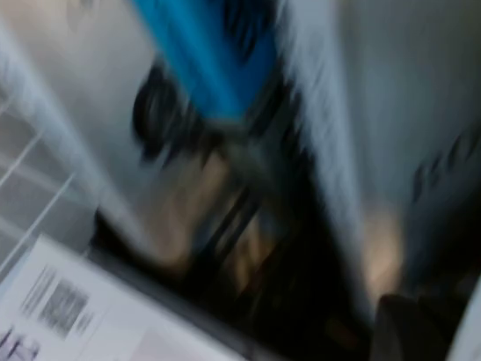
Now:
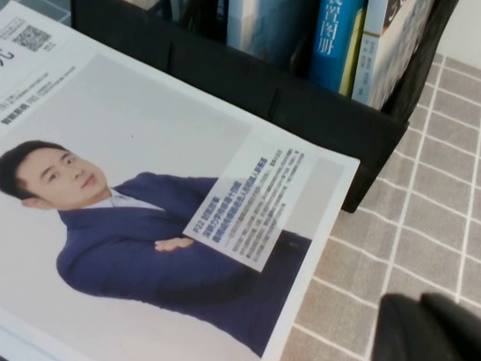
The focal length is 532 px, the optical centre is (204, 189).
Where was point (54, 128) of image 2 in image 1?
out of view
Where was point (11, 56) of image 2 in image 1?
[35, 353]
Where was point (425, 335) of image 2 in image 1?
on the gripper
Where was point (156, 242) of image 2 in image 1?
out of view
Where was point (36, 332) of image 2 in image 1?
out of view
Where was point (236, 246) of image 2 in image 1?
out of view
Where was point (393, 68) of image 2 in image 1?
out of view
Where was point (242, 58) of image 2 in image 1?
out of view
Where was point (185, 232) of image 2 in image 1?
out of view
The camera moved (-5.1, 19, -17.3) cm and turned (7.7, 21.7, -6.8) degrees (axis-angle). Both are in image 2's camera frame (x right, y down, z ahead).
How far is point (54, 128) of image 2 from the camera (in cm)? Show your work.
Match in image 1: out of view, so can't triangulate
Depth by eye: about 34.3 cm
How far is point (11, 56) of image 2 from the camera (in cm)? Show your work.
Match in image 1: (35, 353)
Lens distortion: small
Corrected for the turn = (35, 353) rotated by (-7.7, -21.7, 6.8) degrees = (-284, 446)
Disparity in y = 446 - 56 = 390 px
Pixels from centre = 446 - 189 = 257 px
Depth = (focal length * move down - pixels from centre * move ahead) / disparity = (532 * 19 - 257 * (-17.3)) / 390 = (10108 - (-4446.1)) / 390 = 14554.1 / 390 = 37.3 cm
